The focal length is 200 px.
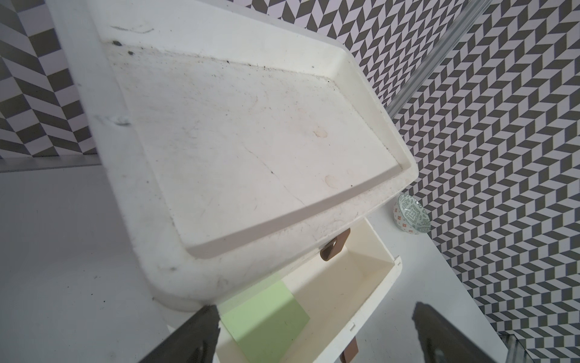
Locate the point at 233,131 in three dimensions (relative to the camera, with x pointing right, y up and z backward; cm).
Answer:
(-5.5, 4.5, -15.0)

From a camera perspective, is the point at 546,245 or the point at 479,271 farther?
the point at 479,271

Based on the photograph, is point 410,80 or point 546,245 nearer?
point 546,245

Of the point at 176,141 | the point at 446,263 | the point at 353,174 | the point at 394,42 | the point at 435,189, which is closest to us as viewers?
the point at 176,141

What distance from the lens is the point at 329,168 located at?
7.13 inches

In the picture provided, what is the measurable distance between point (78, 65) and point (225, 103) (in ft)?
0.261

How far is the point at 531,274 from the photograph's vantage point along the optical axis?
1.754ft

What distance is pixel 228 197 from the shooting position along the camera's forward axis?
0.122m

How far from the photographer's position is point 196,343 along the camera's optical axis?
0.075 metres

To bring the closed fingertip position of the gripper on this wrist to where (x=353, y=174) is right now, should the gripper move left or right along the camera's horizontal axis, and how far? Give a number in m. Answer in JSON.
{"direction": "right", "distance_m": 0.043}

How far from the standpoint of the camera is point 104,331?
0.234 metres

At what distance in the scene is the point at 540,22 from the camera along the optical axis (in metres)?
0.444

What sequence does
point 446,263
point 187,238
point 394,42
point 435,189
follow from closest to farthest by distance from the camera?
point 187,238 < point 394,42 < point 446,263 < point 435,189

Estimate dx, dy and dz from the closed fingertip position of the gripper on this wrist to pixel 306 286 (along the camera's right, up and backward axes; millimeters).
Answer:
(-2, -63, -178)

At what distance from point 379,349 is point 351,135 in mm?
366

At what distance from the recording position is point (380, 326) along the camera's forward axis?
0.399m

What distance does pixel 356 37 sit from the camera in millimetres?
427

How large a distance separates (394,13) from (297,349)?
59.4 centimetres

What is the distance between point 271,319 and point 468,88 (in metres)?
0.704

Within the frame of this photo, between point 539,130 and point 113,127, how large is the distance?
747 mm

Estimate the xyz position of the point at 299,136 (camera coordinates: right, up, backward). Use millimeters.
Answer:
(-7, 50, -184)

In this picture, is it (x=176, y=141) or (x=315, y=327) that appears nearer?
(x=176, y=141)

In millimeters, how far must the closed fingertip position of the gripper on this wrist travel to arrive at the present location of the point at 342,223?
62

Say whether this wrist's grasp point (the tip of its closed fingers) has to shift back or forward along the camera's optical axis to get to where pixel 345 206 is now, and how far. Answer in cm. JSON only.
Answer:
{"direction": "forward", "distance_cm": 5.7}

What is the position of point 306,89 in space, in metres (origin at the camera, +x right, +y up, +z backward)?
(-0.002, 0.115, -0.234)

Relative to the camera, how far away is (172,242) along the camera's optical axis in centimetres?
8.5

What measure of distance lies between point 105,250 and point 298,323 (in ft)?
0.890
